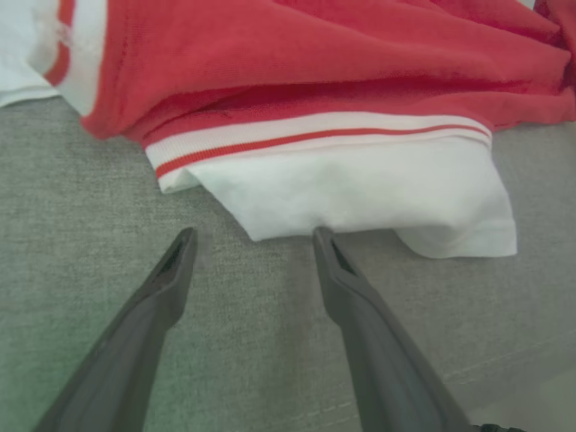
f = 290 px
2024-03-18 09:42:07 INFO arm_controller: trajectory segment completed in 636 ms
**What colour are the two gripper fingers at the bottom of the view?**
The gripper fingers are dark grey.

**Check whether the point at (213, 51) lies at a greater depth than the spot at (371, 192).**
nope

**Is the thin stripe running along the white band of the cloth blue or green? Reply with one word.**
Red

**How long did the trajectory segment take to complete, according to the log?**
The trajectory segment took 636 ms to complete.

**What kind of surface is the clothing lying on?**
It is lying on a flat grey surface that looks like woven fabric.

